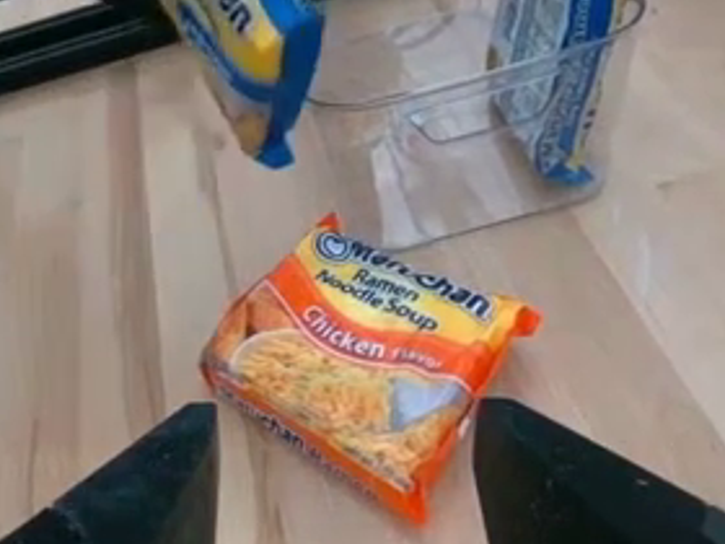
| depth reading for pixel [58, 402] | 42.6 cm |
| farther from viewpoint pixel [60, 239] vs pixel [646, 540] | pixel [60, 239] |
| pixel [58, 402] ↔ pixel [462, 537] distance | 21.9 cm |
| which nearer pixel [462, 537] vs pixel [275, 281] | pixel [462, 537] |
